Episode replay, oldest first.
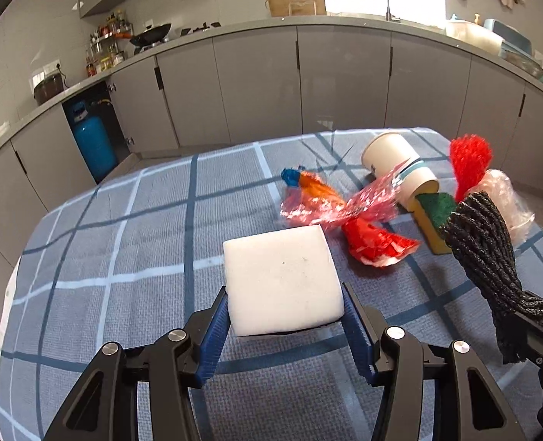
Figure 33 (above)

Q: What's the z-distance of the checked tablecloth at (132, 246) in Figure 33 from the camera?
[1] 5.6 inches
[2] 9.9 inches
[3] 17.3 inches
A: 2
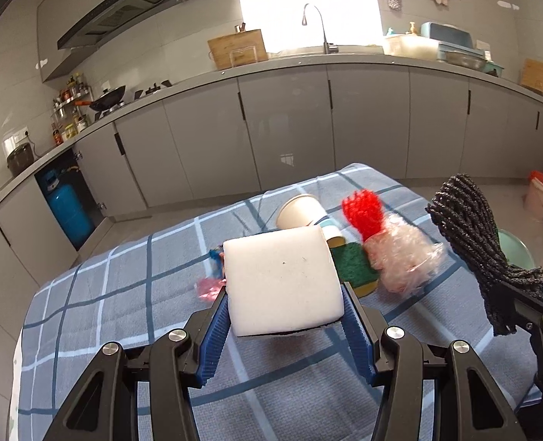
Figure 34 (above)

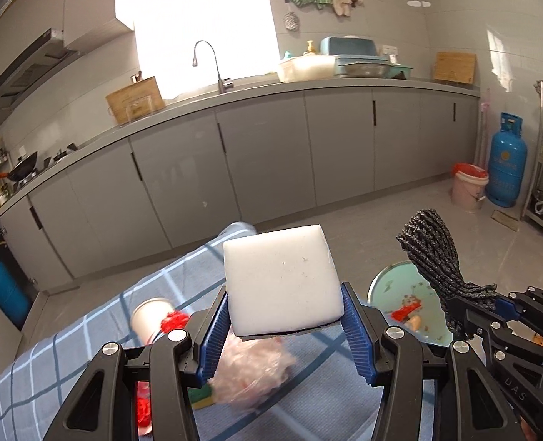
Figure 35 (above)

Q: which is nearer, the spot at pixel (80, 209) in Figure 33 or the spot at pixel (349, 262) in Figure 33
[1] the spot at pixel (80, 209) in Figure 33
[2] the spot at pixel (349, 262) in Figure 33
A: 2
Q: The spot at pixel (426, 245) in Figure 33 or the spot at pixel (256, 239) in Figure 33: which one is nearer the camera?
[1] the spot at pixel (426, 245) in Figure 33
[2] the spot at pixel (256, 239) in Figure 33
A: 2
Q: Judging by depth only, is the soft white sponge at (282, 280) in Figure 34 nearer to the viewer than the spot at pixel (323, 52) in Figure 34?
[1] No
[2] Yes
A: 2
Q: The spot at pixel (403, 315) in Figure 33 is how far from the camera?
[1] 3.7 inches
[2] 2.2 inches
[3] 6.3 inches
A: 3
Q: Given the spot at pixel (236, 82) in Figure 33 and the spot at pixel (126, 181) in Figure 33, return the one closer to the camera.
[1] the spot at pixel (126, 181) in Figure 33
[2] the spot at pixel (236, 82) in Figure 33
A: 1
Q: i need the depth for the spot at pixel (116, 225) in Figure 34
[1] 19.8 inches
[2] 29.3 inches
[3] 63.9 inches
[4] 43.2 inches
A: 3
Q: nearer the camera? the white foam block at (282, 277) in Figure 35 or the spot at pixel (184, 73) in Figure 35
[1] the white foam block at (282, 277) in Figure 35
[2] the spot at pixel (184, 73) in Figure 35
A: 1
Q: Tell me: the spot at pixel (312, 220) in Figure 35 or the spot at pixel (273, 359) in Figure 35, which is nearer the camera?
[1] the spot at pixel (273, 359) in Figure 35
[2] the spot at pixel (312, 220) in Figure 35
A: 1
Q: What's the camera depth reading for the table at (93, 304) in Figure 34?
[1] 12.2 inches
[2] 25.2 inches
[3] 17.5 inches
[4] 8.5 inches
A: 1
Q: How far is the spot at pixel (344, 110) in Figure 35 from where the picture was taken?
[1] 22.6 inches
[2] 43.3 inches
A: 2
